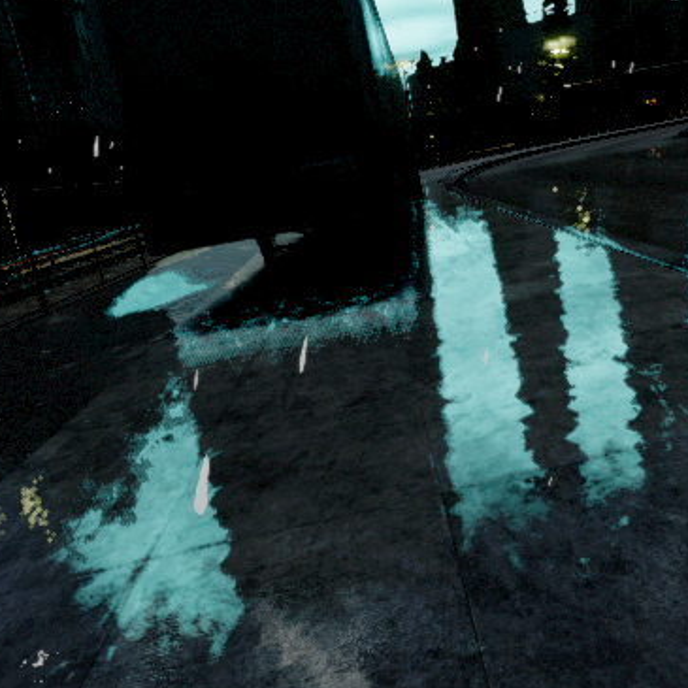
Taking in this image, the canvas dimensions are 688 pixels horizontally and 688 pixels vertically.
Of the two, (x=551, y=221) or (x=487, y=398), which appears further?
(x=551, y=221)

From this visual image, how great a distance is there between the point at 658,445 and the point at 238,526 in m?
1.88

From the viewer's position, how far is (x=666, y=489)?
2330 millimetres

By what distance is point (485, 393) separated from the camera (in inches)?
140

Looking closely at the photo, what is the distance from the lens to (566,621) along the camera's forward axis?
1.91 metres

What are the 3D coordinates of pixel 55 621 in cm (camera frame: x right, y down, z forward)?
(-104, 98, 261)

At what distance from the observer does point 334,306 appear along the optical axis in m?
6.55

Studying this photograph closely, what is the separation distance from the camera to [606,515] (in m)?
2.29

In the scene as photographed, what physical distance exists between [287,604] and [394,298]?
13.9 feet

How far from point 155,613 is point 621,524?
172 cm

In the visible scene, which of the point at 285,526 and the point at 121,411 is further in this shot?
the point at 121,411

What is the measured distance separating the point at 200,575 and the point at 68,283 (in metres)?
12.6

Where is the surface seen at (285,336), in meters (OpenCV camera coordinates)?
(-0.51, -0.11, 5.80)

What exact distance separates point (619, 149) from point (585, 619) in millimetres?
29372

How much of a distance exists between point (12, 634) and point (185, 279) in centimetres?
1130

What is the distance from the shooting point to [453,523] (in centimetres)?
250

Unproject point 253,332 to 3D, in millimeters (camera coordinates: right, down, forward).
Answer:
(-856, -161, 6208)

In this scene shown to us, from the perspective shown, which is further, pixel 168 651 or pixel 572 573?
pixel 168 651

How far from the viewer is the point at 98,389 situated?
286 inches

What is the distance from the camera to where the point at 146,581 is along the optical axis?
2.69 m

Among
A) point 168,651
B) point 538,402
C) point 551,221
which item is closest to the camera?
point 168,651

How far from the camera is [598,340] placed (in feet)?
12.8

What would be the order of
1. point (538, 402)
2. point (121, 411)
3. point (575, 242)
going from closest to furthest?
point (538, 402)
point (121, 411)
point (575, 242)
